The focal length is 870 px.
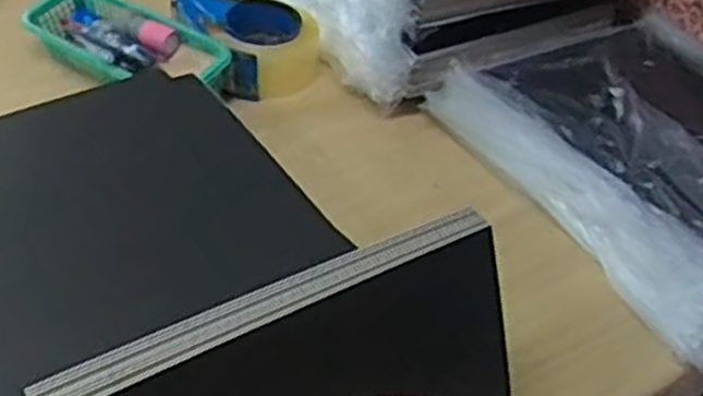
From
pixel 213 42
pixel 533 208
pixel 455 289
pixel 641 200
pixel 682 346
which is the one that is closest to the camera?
pixel 455 289

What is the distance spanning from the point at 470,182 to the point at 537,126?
81 millimetres

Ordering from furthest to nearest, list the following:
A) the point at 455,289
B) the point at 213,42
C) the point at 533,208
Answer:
the point at 213,42, the point at 533,208, the point at 455,289

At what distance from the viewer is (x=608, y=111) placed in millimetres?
787

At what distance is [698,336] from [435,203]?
243mm

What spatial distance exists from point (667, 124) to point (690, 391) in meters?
0.25

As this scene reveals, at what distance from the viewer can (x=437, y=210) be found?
0.76 m

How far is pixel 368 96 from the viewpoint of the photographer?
2.874ft

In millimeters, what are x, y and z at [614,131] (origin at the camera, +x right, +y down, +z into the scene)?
(237, -60, 779)

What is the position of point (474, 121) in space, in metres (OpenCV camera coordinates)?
(0.119, -0.073, 0.832)

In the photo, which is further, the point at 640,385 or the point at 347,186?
the point at 347,186

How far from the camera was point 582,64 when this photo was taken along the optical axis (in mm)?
834

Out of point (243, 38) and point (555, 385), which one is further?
point (243, 38)

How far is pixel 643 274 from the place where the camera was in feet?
2.25

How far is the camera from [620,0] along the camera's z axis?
0.97 m

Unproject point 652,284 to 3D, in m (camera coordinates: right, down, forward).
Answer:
(0.236, 0.067, 0.677)

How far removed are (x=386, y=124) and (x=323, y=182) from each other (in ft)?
0.35

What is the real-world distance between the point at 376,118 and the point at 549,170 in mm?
199

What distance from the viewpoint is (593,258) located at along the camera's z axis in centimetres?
73.6

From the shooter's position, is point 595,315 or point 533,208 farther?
point 533,208

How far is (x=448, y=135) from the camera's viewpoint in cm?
86.2

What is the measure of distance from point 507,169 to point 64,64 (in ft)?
1.56

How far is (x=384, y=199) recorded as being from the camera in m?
0.78
